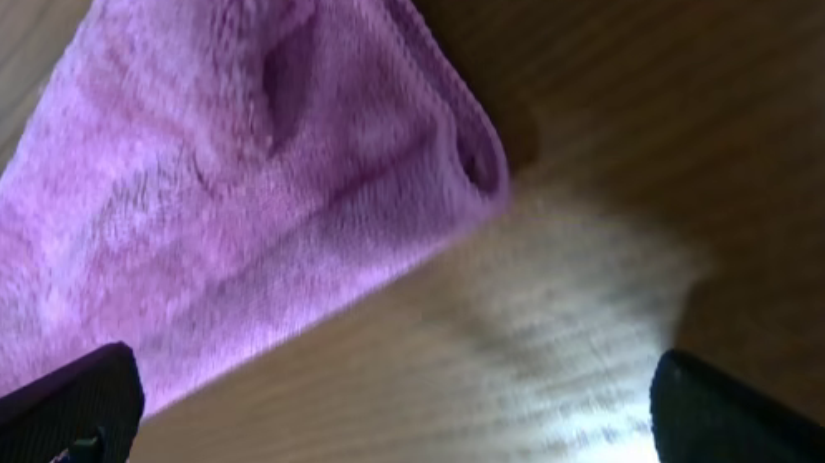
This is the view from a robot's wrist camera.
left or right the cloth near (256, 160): left
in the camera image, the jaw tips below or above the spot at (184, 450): above
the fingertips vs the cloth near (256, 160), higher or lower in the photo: lower
